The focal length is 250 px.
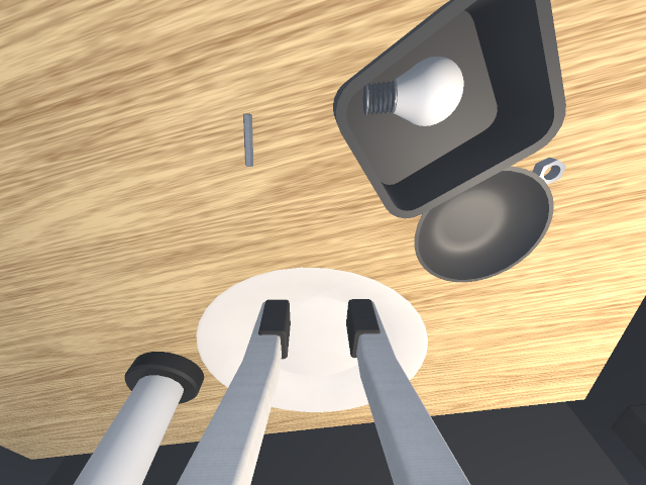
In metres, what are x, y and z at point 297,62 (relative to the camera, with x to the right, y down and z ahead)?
(-0.016, -0.112, 0.155)

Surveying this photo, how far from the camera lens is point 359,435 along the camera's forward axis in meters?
0.45

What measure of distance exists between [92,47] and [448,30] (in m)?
0.21

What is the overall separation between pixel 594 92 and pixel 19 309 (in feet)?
1.79

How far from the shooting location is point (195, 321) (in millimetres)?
280

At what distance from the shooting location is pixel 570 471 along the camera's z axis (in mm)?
357

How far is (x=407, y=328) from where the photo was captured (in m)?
0.26

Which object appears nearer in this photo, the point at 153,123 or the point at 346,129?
the point at 346,129

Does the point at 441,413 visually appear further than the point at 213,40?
Yes

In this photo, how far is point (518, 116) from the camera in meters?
0.15

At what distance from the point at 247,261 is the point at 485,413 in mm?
495

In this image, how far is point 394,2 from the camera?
5.51 inches

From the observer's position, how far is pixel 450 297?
0.26 m

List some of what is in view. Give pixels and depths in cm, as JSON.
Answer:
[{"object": "plate", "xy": [313, 334], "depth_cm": 28.5}, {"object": "bin", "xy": [486, 116], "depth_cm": 16.7}, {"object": "nut", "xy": [552, 172], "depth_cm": 18.7}, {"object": "bowl", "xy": [486, 227], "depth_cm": 21.1}, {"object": "bulb", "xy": [418, 92], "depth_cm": 13.4}]

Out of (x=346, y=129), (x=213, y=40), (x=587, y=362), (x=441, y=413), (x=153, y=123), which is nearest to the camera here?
(x=346, y=129)

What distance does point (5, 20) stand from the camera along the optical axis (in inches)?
5.70

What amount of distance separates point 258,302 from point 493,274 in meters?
0.22

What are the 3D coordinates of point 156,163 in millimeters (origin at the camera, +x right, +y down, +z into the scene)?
(-125, -60, 188)
